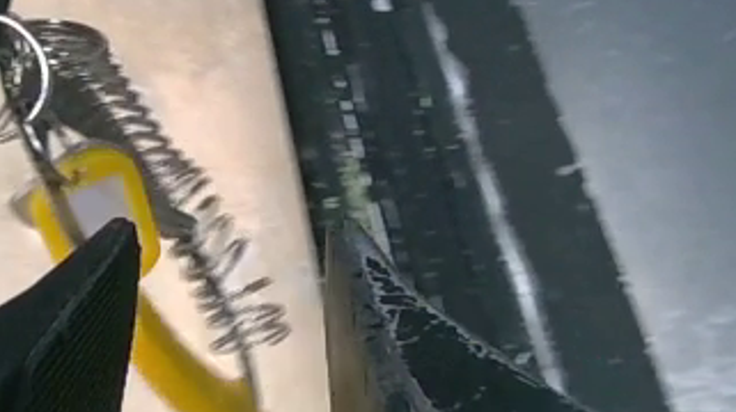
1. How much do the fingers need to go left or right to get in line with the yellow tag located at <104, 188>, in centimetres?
Left: 2.5 cm
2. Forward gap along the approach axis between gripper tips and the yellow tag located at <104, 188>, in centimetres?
1.8 cm
